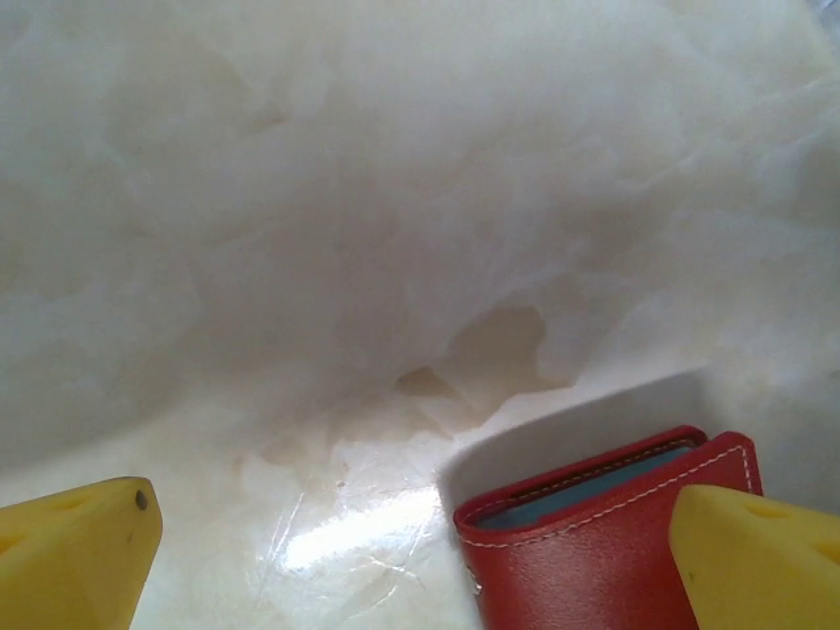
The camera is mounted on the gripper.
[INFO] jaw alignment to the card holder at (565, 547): 0.034 metres to the right and 0.025 metres down
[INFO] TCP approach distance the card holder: 0.012 metres
